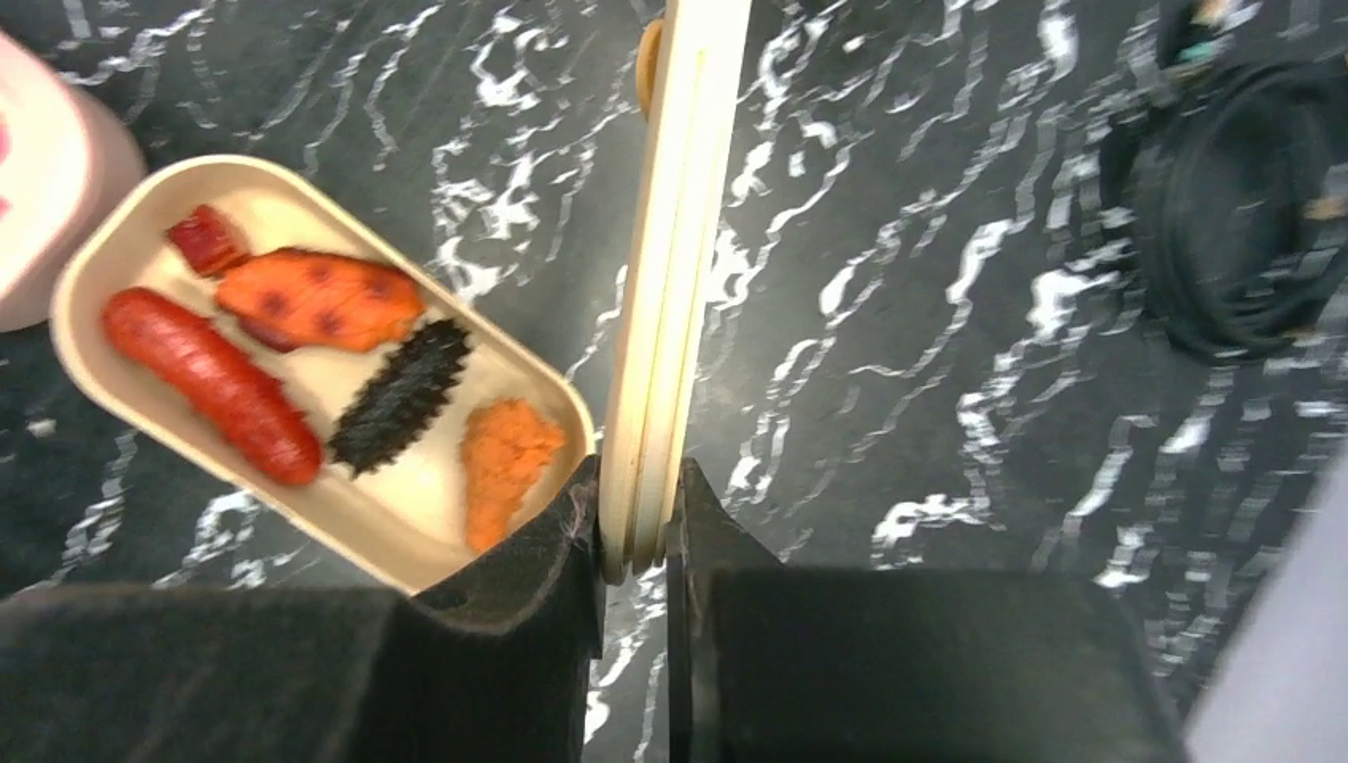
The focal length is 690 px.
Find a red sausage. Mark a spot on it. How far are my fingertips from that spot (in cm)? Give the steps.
Where the fingertips would meet: pixel (638, 470), depth ≈ 14.9 cm
Red sausage: pixel (161, 334), depth ≈ 24.5 cm
Ahead = object depth - fingertip depth = 24.5 - 14.9 = 9.6 cm
Right of the fingertips ≈ -17.7 cm
Down from the fingertips ≈ -3.7 cm
Straight-line distance = sqrt(ahead^2 + right^2 + down^2) = sqrt(9.6^2 + (-17.7)^2 + (-3.7)^2) = 20.5 cm
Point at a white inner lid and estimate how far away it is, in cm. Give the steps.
Location: (695, 94)
Edge pixels: (626, 284), (702, 295)
Apparent span = sqrt((702 - 626)^2 + (295 - 284)^2) = 77 px
Physical span ≈ 1.0 cm
Depth = focal length * physical span / apparent span = 690 * 1.0 / 77 = 9.0 cm
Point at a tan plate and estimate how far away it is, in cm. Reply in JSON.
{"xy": [385, 517], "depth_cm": 28.9}
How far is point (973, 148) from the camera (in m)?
0.358
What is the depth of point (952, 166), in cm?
35.6
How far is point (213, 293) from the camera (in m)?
0.269
